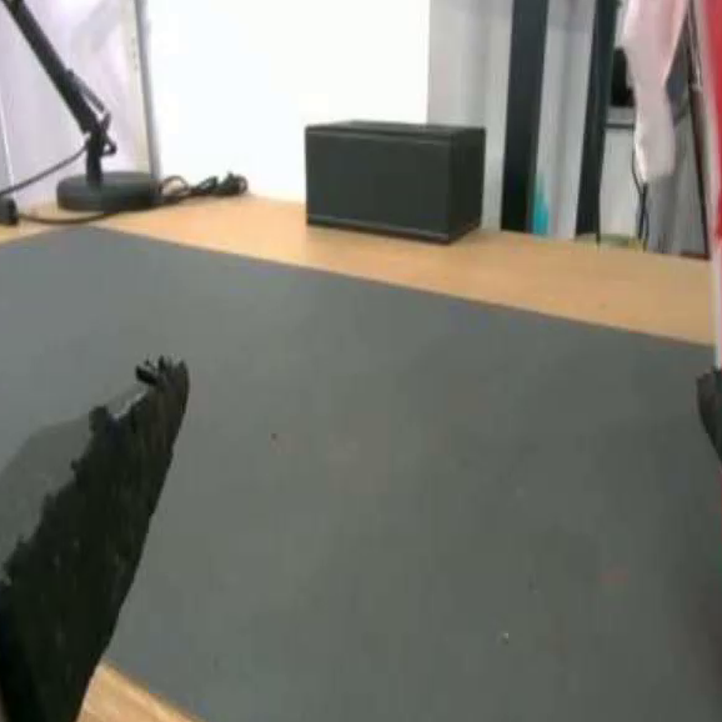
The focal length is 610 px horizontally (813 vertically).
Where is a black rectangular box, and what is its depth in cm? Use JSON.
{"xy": [377, 175], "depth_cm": 74.4}
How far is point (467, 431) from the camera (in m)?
0.368
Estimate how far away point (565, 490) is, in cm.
31.7
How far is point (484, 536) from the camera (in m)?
0.289
